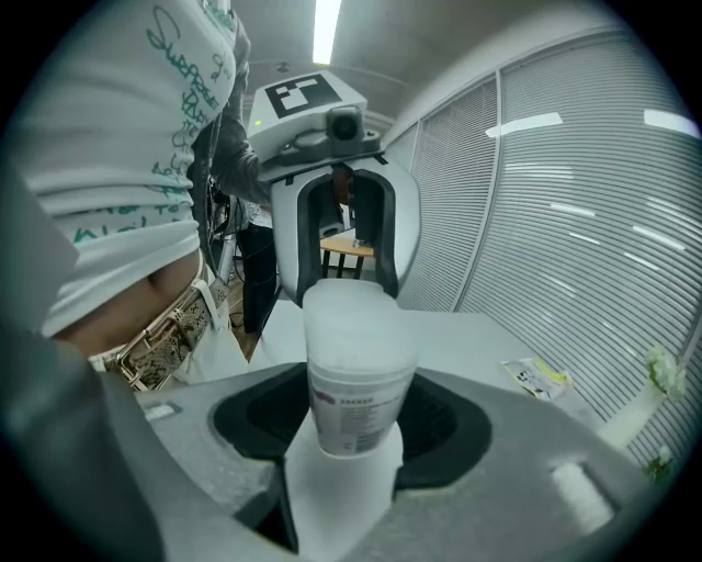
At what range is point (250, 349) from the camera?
1166 mm

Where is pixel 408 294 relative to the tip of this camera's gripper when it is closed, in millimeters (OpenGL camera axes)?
(571, -82, -1489)

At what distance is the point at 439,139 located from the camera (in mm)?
1166

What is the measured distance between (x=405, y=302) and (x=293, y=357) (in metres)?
1.467

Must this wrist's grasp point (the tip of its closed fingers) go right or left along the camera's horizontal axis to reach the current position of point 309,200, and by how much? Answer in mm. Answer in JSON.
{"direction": "left", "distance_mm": 24}

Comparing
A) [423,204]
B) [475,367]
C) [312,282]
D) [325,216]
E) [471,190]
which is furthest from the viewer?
[423,204]

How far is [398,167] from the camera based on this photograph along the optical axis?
10.9 centimetres

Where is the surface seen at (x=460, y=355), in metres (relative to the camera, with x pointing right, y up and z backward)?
(0.332, -0.227, -0.429)

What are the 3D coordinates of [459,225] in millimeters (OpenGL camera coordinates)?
(764, 398, -1028)

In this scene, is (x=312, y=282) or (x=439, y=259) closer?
(x=312, y=282)

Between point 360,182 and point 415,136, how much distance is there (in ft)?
7.694

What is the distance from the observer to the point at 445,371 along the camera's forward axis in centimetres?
36.4

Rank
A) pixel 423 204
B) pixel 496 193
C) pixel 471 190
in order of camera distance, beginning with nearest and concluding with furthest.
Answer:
pixel 496 193, pixel 471 190, pixel 423 204

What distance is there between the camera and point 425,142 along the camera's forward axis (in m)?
1.376

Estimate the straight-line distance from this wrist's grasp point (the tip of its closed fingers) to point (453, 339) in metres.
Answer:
0.558

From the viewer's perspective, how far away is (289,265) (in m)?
0.091

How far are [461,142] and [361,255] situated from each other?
1.348 m

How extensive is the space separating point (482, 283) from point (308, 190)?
1.089 metres

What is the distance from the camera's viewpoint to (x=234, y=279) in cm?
217.4

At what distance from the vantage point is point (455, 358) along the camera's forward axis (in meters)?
0.414

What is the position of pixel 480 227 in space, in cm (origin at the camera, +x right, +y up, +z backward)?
(78.8, 32.7, -83.4)

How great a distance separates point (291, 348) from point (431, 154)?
192.6 centimetres

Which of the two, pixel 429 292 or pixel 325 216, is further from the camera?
pixel 429 292

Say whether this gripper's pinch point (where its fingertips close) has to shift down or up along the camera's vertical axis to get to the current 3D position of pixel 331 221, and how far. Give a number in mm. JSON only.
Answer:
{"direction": "up", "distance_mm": 114}

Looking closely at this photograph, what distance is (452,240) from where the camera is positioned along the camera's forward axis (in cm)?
108.8

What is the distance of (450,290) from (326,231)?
46.14 inches

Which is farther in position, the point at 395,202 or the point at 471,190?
the point at 471,190
